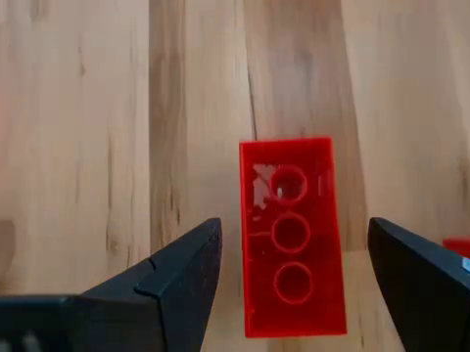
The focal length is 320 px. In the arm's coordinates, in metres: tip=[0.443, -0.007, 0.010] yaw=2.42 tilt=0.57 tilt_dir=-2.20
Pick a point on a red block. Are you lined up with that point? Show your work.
Red block: at (290, 236)
Where the gripper would land: (298, 230)
Error right in the picture ≈ -0.002 m
Error up in the picture ≈ -0.002 m
Picture right, in the arm's axes = (cos(yaw), sin(yaw)) = (cos(2.42), sin(2.42)) = (-0.751, 0.661)
Picture up, in the arm's axes = (-sin(yaw), cos(yaw)) = (-0.661, -0.751)
Move = error right × picture right + error up × picture up = -0.002 × (-0.751, 0.661) + (-0.002) × (-0.661, -0.751) = (0.003, 0.000) m
Target = tip + move = (0.443, -0.007) + (0.003, 0.000) = (0.446, -0.007) m
Length of the move = √(0.003² + 0.000²) = 0.003 m
Lined up (within 0.02 m)? 0.003 < 0.02, so yes
